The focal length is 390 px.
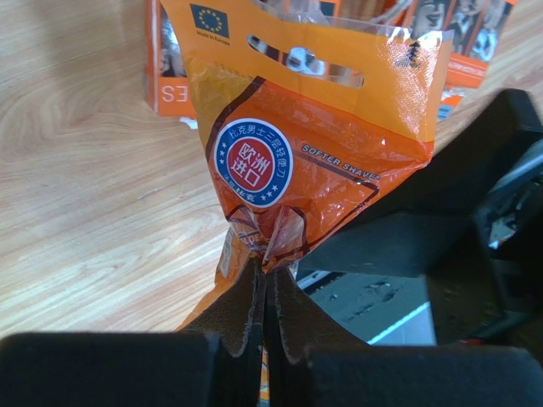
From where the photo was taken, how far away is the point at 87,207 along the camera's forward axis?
8.46 inches

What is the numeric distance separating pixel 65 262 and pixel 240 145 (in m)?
0.160

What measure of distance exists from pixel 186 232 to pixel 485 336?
6.98 inches

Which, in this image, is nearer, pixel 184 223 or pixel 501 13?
pixel 184 223

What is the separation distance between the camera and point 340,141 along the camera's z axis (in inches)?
4.44

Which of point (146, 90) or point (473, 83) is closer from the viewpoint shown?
point (146, 90)

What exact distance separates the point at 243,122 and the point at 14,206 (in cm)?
14.8

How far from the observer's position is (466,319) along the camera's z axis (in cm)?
15.2

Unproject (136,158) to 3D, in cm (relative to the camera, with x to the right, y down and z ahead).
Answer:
(-7.5, -2.5, 21.6)

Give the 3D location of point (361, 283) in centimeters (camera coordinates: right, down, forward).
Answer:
(8.7, 7.8, 37.7)

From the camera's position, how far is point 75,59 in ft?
0.595

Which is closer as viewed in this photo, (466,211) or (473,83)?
(466,211)

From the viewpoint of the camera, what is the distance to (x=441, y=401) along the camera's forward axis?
1.19 inches

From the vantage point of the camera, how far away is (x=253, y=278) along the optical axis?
11.1 centimetres

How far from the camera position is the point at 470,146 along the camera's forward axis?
137 millimetres

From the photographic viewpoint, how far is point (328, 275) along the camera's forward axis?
1.170 feet

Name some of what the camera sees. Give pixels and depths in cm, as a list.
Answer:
- small orange bag (303, 144): 11.4 cm

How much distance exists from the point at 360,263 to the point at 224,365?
148 millimetres
